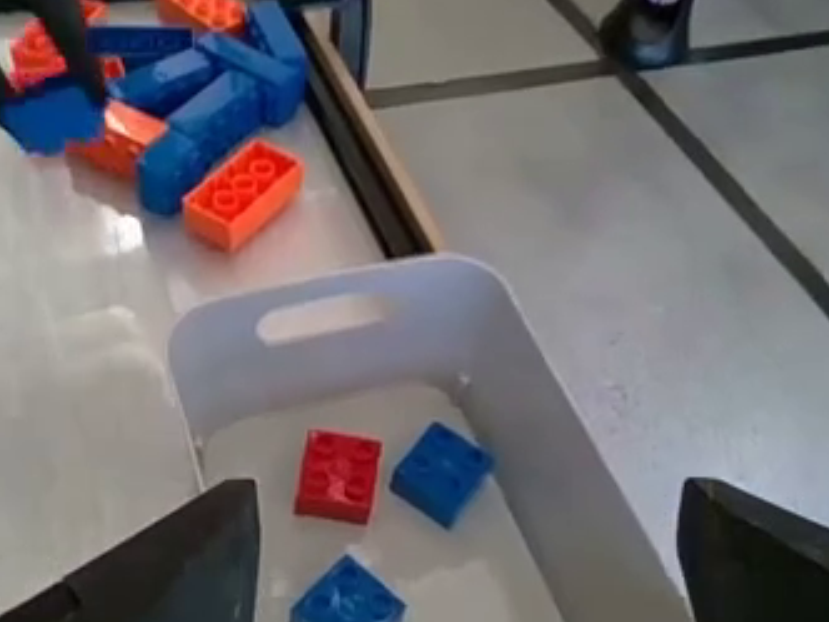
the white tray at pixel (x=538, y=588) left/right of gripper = Right
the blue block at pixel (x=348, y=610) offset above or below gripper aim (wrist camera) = Down: 12.8 cm
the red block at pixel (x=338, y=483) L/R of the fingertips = Left
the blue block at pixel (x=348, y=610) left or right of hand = Left
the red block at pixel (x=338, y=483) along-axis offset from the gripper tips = 20.7 cm
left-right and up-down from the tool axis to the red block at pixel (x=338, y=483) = Left: 3.0 cm; down: 10.1 cm
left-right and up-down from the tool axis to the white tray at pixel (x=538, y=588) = Right: 5.2 cm; down: 14.0 cm
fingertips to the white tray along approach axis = 19.0 cm
